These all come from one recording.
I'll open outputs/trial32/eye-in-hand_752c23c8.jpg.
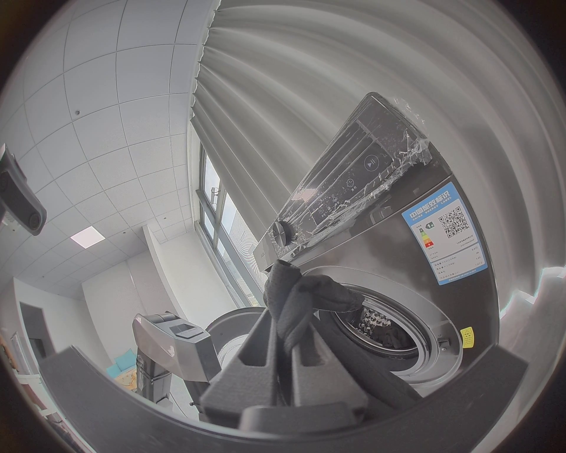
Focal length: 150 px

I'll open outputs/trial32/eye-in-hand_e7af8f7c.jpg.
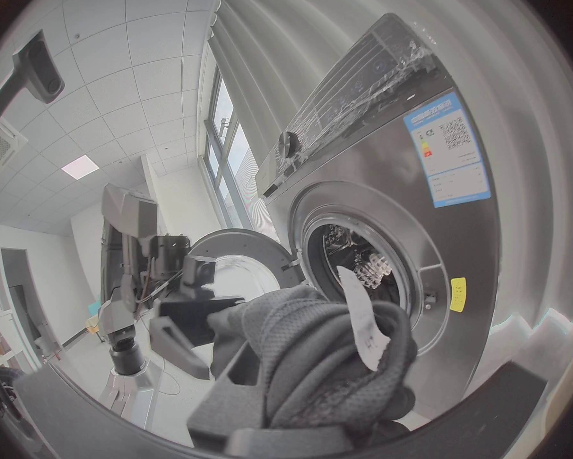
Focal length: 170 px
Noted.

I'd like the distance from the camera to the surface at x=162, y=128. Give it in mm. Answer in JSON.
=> {"result_mm": 2139}
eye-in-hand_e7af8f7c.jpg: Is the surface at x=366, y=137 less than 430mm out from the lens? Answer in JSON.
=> {"result": true}
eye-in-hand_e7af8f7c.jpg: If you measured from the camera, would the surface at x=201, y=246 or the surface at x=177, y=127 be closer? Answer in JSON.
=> {"result": "surface at x=201, y=246"}
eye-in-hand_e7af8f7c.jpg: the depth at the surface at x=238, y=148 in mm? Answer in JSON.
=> {"result_mm": 2215}
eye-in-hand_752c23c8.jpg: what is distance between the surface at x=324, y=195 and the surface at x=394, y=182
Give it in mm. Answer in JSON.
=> {"result_mm": 101}
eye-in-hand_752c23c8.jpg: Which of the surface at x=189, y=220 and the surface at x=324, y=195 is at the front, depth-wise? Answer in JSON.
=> {"result": "surface at x=324, y=195"}
